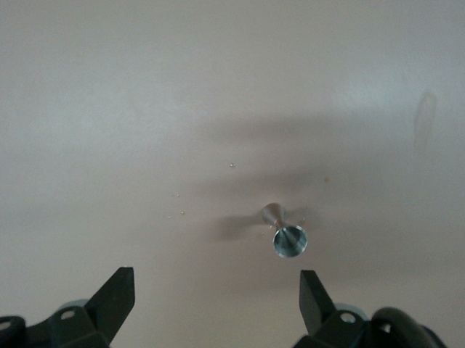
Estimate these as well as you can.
In the photo, the small silver jigger near (273, 213) is found to the right of the gripper.
Ignoring sideways offset, the small silver jigger near (273, 213) is ahead of the fingertips along the gripper's axis by 34 cm.
